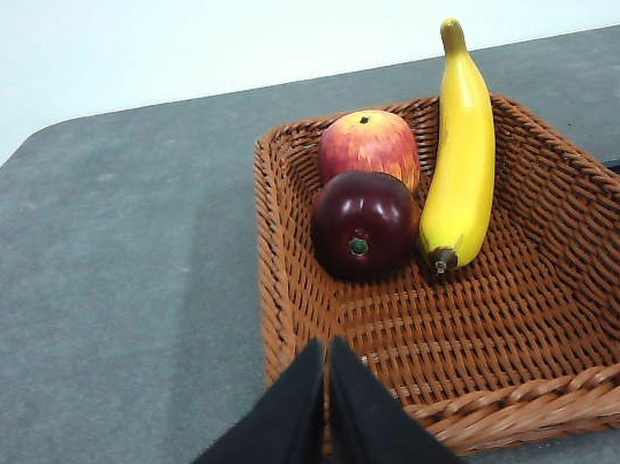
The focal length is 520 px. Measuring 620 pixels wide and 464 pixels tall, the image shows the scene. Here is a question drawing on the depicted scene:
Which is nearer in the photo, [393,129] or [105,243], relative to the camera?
[393,129]

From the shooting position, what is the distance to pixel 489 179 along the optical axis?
12.83 inches

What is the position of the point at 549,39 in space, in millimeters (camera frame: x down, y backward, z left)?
(-260, -698, -323)

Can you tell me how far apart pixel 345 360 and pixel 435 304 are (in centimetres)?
19.4

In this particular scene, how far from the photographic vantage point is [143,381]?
0.937 ft

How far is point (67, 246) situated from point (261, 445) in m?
0.381

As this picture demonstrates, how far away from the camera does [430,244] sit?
0.919 ft

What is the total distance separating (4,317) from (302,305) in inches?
8.68

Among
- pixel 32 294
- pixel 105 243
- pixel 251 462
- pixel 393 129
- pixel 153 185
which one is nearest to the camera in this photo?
pixel 251 462

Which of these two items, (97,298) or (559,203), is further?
(97,298)

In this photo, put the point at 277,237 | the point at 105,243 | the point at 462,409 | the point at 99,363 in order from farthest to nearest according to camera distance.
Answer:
1. the point at 105,243
2. the point at 99,363
3. the point at 277,237
4. the point at 462,409

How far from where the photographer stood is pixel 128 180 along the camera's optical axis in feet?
1.653

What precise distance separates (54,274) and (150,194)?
0.117 meters

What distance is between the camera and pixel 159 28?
0.631 metres

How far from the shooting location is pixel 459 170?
0.322m

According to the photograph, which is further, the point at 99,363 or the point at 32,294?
the point at 32,294

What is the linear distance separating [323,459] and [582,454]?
0.109 m

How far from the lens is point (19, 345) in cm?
32.5

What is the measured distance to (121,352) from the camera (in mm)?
306

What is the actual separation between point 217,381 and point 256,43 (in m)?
0.489

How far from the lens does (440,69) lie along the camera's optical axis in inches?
25.65

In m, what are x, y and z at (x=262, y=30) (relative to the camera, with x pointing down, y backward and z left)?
(-0.248, -0.645, 0.059)

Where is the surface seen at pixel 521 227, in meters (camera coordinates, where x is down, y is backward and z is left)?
(-0.003, -0.338, -0.138)
